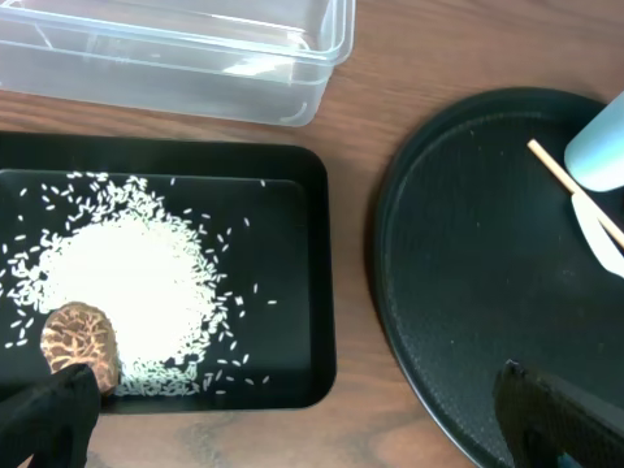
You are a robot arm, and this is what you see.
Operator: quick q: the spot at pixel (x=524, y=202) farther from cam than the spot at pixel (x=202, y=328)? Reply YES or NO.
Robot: YES.
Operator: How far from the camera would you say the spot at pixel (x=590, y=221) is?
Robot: About 37.9 cm.
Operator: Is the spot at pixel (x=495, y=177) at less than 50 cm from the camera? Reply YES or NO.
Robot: YES.
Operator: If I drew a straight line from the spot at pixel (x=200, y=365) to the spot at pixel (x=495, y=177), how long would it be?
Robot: About 29.8 cm.
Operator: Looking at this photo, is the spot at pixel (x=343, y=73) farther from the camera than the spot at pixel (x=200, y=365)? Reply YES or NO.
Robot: YES.
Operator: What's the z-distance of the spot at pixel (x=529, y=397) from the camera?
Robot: About 8.4 cm.
